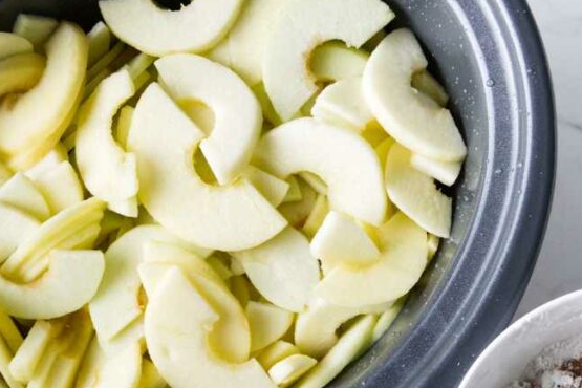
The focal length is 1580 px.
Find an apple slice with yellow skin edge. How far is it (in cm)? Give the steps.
Location: (185, 185)
Endpoints: (133, 116), (250, 248)
Apparent size = √((250 - 133)² + (248 - 116)²) = 176 px
Physical size ≈ 7.0 cm
Distance = focal length · physical size / apparent size = 1580 · 7.0 / 176 = 62.8 cm
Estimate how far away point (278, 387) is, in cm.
62.8
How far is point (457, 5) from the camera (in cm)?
61.2
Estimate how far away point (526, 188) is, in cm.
58.7
